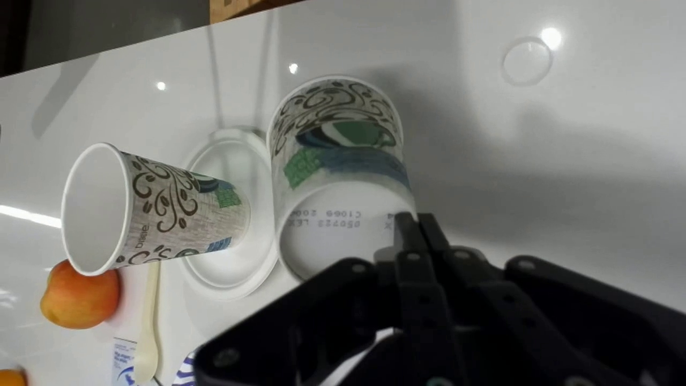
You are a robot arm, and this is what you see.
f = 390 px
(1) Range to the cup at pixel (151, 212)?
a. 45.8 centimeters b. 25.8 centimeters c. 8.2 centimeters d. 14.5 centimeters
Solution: b.
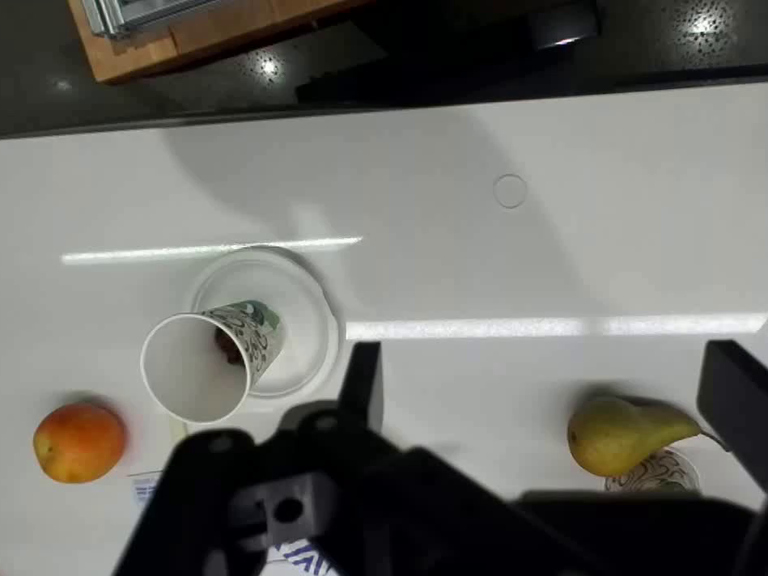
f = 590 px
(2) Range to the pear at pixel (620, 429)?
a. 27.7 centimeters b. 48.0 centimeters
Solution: b.
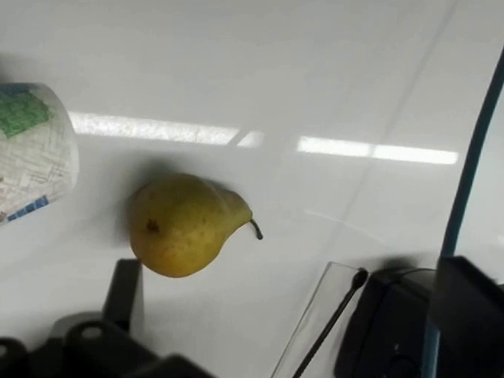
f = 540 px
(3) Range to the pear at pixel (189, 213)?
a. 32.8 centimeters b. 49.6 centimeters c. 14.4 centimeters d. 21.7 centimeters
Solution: a.
